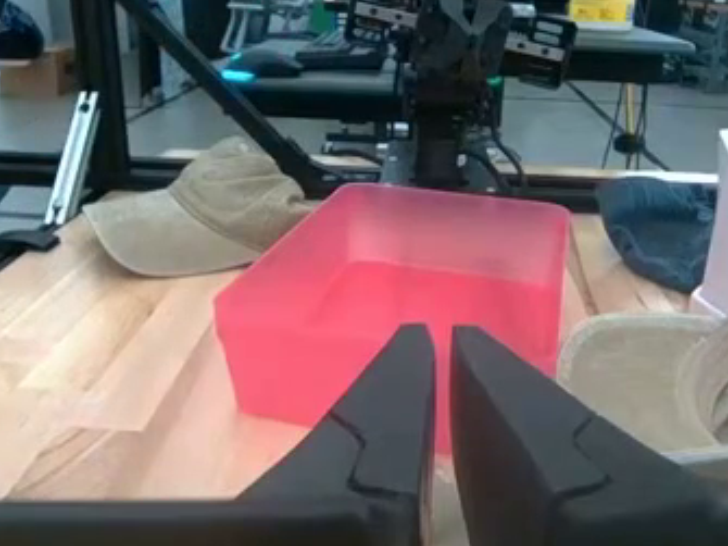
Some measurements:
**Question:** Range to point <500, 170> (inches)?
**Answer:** 32.2 inches

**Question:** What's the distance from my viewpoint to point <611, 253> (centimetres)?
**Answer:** 64.4 centimetres

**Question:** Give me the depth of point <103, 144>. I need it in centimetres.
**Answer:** 76.2 centimetres

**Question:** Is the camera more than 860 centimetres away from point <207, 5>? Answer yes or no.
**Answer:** No

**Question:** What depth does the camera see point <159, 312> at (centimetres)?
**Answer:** 52.2 centimetres

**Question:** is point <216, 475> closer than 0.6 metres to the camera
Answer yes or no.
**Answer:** Yes

